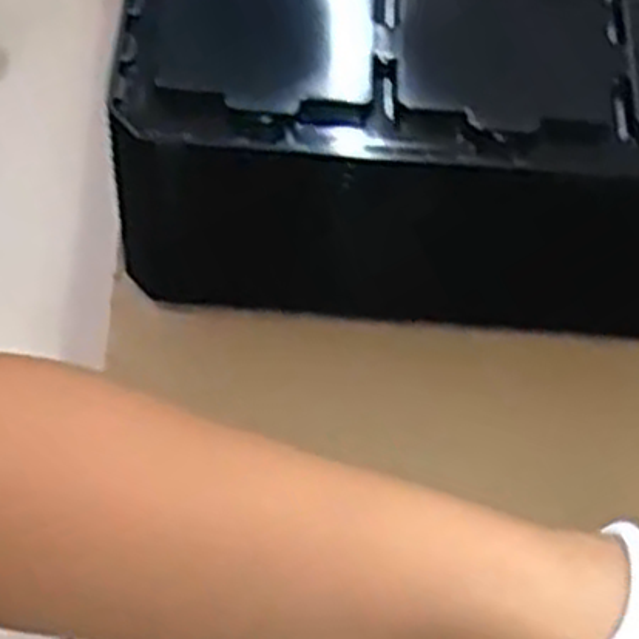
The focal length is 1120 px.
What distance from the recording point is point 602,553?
287 millimetres

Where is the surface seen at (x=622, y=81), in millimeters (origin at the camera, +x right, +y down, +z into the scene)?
(135, -107, 505)

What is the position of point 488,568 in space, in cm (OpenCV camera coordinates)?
(4.2, 6.3, 28.7)

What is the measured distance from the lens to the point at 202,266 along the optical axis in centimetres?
57.5

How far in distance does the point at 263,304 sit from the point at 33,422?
27.7 cm

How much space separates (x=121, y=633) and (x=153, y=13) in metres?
0.28

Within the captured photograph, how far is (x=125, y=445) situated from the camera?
0.32m

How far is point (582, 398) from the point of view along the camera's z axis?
64.3 cm

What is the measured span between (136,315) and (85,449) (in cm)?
29.7

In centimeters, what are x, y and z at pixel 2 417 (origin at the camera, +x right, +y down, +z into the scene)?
(-9.6, 3.0, 33.6)

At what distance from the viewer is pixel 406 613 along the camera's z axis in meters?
0.29

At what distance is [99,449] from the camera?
0.33m

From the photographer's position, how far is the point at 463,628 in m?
0.29

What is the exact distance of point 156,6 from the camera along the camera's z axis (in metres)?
0.51

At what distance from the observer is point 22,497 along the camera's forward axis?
33.9cm

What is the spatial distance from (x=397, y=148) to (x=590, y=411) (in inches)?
9.29
